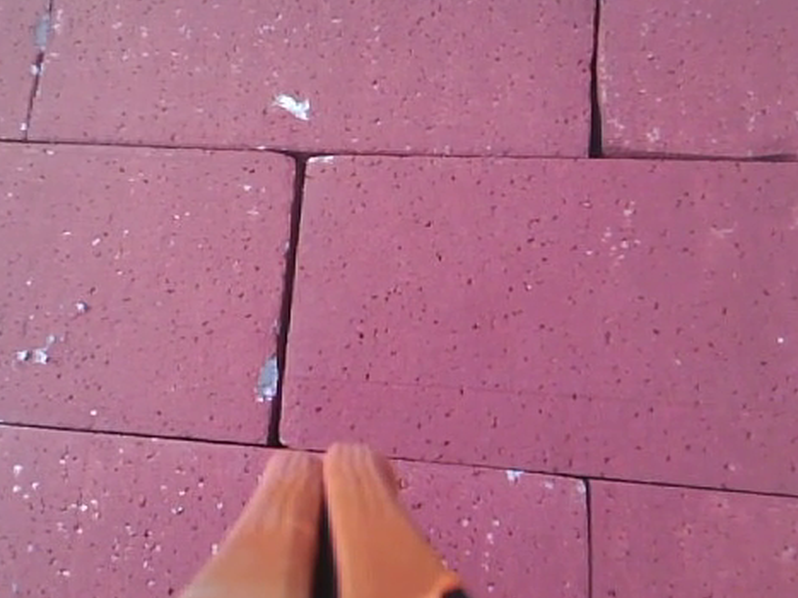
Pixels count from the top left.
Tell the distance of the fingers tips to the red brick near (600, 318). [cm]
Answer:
Around 21.3 centimetres
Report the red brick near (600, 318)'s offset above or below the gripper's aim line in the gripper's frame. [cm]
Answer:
Down: 4.6 centimetres
